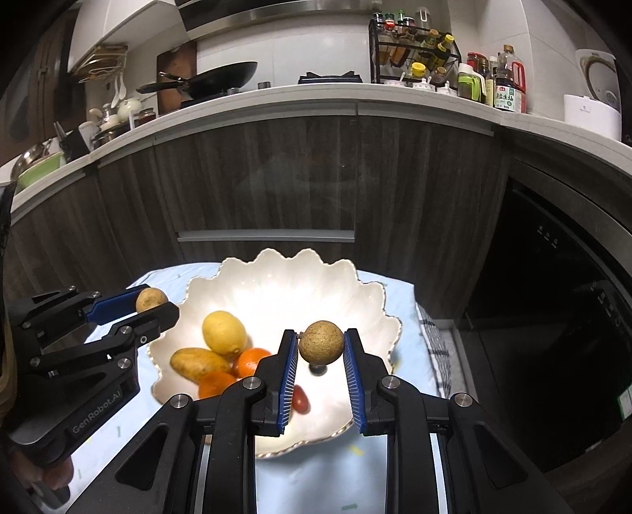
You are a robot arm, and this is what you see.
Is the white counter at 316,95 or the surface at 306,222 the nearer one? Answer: the white counter at 316,95
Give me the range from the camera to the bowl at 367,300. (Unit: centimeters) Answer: roughly 29.4cm
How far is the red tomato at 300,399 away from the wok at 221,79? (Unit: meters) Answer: roughly 0.919m
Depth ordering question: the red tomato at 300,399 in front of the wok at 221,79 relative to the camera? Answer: yes
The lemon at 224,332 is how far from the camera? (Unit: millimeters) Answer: roughly 258mm
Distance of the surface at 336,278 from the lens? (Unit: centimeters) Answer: roughly 33.3cm
